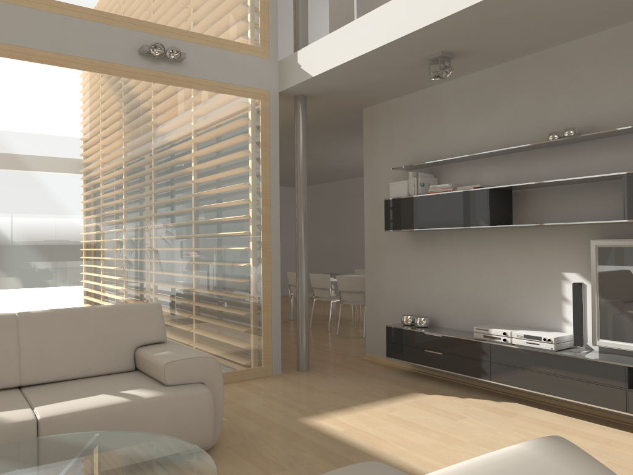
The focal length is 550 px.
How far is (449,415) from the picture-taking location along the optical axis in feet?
12.8

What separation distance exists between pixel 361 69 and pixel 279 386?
2808mm

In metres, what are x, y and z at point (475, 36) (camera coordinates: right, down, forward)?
(1.13, -1.43, 3.90)

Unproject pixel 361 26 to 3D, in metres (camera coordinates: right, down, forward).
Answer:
(0.35, -1.64, 4.26)

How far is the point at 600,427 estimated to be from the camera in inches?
143

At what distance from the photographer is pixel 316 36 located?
30.1 feet

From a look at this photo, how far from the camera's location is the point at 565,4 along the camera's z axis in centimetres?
339

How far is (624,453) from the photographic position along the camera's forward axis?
3171 millimetres

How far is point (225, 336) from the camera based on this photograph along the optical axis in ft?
16.1

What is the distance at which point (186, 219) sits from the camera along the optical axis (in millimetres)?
4719

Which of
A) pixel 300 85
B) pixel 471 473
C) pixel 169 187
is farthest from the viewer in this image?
pixel 300 85

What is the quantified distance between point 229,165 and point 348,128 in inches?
94.8

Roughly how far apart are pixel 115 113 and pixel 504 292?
11.4 feet

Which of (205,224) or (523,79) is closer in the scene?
(523,79)

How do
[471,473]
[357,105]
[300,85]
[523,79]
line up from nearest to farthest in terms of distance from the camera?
[471,473], [523,79], [300,85], [357,105]

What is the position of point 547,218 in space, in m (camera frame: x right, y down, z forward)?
(1.76, -0.15, 4.18)

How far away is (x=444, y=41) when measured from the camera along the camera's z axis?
4003mm

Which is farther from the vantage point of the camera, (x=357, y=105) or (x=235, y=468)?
(x=357, y=105)

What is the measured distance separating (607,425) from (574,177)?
1.73 meters

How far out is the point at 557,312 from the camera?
411 cm

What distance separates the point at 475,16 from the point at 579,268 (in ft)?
6.29

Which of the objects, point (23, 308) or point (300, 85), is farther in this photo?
point (300, 85)

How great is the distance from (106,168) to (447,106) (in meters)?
2.99
